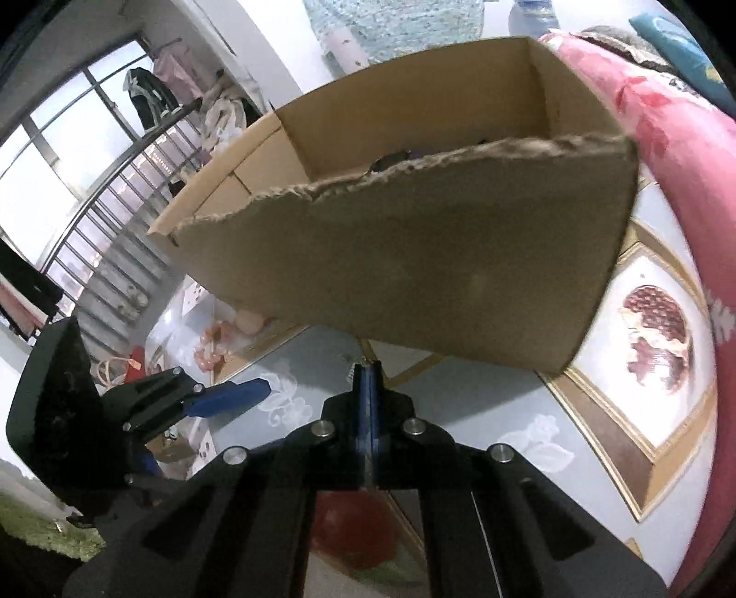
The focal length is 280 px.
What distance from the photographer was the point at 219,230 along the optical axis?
0.360 feet

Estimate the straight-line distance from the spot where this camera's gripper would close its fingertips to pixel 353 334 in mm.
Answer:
47

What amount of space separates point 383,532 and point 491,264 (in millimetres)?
125

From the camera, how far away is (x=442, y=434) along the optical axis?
7.6 centimetres

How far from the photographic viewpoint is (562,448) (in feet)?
0.291

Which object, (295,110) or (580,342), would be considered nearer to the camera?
(580,342)

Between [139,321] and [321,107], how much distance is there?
8.244 feet

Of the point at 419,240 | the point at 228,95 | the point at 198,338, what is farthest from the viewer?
the point at 228,95

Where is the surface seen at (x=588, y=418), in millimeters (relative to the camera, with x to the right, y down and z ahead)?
(100, 51, 89)

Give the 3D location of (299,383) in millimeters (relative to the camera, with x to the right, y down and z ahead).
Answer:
(-42, 51, 173)

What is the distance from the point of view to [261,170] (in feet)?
0.916

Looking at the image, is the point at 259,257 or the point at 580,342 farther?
the point at 259,257

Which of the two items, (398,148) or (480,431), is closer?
(480,431)

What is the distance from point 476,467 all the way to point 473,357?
0.069 metres

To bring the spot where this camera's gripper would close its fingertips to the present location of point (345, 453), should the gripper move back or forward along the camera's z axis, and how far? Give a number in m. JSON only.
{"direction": "back", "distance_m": 0.058}

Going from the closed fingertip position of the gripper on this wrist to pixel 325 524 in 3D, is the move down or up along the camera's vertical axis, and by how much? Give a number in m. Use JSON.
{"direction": "down", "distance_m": 0.079}

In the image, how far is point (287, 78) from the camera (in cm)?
133.7

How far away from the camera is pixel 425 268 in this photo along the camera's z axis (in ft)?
0.270

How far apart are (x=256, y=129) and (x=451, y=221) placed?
0.304 m

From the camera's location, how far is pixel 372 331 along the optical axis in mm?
152

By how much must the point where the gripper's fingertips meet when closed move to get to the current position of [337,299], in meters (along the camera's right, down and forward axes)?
(-0.014, -0.039, 0.000)

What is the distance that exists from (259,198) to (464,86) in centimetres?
22.2

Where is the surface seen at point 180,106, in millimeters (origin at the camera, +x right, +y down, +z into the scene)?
(-1460, -1563, 1454)

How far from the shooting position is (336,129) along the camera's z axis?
275 millimetres

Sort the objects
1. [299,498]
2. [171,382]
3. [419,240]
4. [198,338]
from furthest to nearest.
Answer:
[198,338], [171,382], [419,240], [299,498]

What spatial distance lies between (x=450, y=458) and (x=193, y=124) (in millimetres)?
3097

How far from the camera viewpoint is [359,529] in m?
0.106
